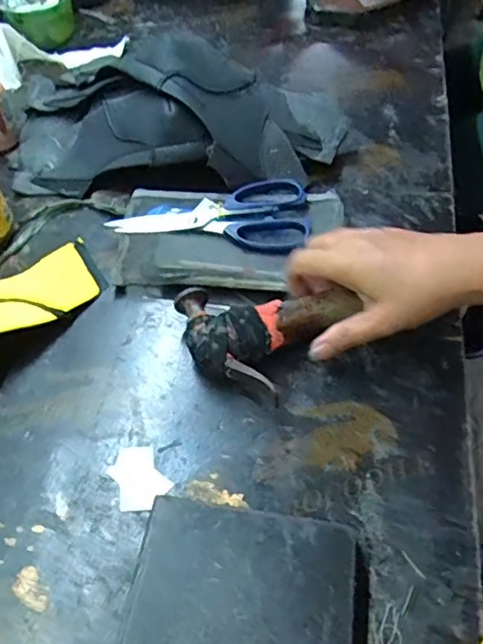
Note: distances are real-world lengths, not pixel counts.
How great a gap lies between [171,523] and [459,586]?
0.598 ft

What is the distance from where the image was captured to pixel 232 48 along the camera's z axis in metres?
0.790

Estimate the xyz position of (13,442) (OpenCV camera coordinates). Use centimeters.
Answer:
(-17.2, 9.1, 42.9)

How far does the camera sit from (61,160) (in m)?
0.618

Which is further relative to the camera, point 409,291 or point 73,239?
point 73,239

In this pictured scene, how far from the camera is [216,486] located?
40.5 cm

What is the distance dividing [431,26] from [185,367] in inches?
25.12

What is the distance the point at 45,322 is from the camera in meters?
0.474

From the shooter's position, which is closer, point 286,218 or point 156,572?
point 156,572

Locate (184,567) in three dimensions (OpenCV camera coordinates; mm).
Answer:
(-35, 149, 348)

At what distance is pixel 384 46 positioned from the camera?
0.783m

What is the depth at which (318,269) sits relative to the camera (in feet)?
1.449

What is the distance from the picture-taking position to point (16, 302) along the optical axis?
480 mm

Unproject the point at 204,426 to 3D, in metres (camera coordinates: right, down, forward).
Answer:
(-0.028, 0.079, 0.436)

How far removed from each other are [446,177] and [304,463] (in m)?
0.353

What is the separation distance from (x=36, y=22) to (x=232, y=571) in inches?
29.51

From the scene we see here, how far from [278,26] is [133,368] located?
601mm

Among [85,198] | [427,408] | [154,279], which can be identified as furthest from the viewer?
[85,198]

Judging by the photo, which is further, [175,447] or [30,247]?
[30,247]

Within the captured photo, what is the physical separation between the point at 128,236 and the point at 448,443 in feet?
1.065

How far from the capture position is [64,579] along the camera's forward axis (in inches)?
14.40

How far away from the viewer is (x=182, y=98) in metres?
0.561

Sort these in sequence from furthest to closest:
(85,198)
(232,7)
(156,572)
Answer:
(232,7)
(85,198)
(156,572)
